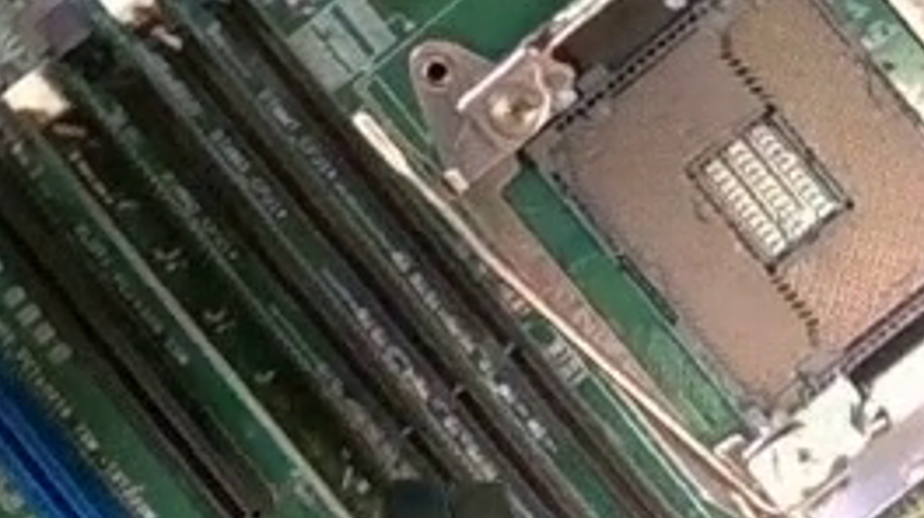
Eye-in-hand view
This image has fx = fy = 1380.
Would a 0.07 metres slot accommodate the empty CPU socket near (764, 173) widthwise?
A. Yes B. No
A
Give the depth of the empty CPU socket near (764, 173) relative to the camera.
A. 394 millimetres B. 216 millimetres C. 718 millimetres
B
